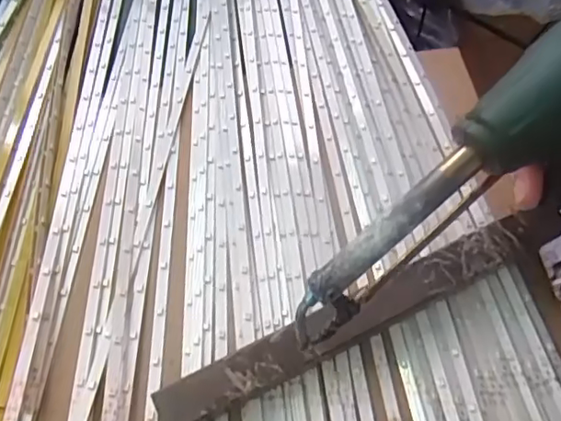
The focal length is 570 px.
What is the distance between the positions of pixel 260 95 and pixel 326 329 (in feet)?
0.572

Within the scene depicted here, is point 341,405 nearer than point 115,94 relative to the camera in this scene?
Yes

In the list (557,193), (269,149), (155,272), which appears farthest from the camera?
(269,149)

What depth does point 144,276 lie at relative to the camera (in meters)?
0.302

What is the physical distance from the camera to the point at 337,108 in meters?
0.350

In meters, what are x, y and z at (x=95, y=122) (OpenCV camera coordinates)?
(-0.118, -0.056, 0.358)

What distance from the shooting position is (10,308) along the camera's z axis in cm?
29.4

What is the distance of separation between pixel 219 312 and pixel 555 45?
0.636 feet

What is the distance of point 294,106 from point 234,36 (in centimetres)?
7.2

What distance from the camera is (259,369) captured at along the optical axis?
259 millimetres

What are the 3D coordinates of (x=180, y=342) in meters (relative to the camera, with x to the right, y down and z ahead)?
(-0.050, 0.065, 0.285)

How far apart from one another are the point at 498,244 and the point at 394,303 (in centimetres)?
6.2

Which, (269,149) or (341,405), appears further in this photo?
(269,149)

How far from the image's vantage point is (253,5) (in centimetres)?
39.6

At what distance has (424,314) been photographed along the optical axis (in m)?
0.286

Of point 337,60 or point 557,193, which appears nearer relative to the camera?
point 557,193

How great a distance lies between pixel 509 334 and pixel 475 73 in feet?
2.861

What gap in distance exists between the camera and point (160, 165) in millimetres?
335

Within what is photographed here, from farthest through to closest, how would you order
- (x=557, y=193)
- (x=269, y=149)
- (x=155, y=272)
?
1. (x=269, y=149)
2. (x=155, y=272)
3. (x=557, y=193)

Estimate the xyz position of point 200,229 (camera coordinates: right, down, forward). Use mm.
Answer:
(-44, 10, 315)

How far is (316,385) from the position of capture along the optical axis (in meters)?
0.271

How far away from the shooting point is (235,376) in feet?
0.846

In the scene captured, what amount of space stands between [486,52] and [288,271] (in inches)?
34.85
